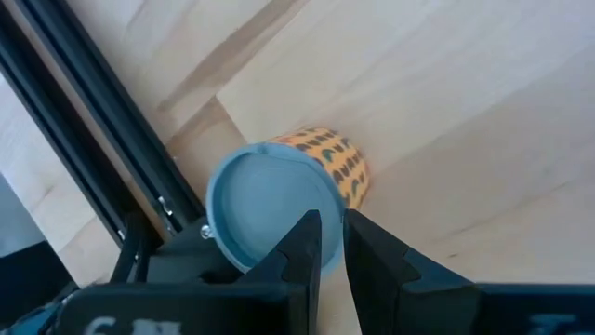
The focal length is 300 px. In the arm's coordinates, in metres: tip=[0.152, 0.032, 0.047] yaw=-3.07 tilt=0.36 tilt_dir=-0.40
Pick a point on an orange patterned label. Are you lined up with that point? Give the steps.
Orange patterned label: at (336, 163)
Spot straight below the gripper: (342, 202)
Offset right in the picture ~ -0.003 m
Offset up in the picture ~ 0.017 m
Picture right, in the arm's axes = (cos(yaw), sin(yaw)) = (cos(-3.07), sin(-3.07)) = (-0.997, -0.072)
Picture up, in the arm's axes = (-sin(yaw), cos(yaw)) = (0.072, -0.997)
Move = offset right * picture right + offset up * picture up = -0.003 * (-0.997, -0.072) + 0.017 * (0.072, -0.997) = (0.004, -0.017) m
New position = tip + move = (0.152, 0.032) + (0.004, -0.017) = (0.156, 0.015) m
Length of the move = sqrt(0.004**2 + (-0.017)**2) = 0.017 m
Lined up (within 0.02 m)? 0.017 < 0.02, so yes
